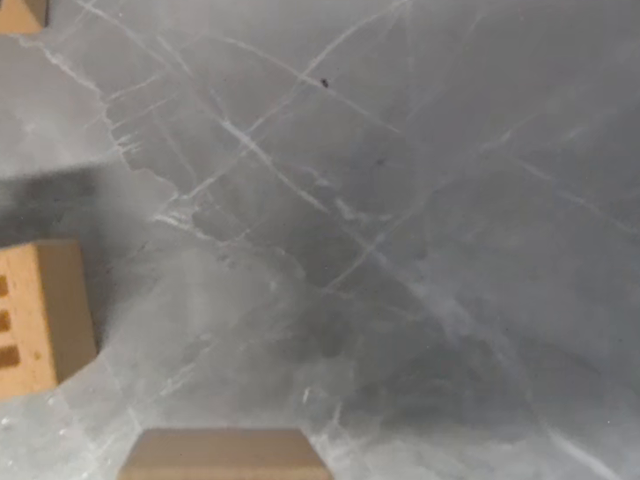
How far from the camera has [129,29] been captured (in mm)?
147

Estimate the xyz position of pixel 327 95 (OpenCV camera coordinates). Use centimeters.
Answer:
(0.1, -3.5, 15.3)

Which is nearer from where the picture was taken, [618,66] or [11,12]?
[11,12]

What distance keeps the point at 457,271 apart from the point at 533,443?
4.2 cm

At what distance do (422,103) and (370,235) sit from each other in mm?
34

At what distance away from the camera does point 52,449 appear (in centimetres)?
14.6

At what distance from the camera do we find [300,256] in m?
0.153

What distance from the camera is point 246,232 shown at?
151mm

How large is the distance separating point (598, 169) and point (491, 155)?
2.5 centimetres

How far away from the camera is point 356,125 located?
0.154 metres

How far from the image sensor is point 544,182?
15.9cm

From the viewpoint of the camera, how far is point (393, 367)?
156 mm

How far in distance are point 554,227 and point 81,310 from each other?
0.118 metres

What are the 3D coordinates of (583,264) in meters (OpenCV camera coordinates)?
(0.061, 0.005, 0.160)

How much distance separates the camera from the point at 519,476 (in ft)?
0.522

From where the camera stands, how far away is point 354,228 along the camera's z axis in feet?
0.506

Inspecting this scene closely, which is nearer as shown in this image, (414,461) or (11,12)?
(11,12)

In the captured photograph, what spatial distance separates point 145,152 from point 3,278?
4.8cm

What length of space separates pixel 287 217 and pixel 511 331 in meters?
0.060

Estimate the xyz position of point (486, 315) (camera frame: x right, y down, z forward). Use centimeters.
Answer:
(3.9, 1.7, 15.8)
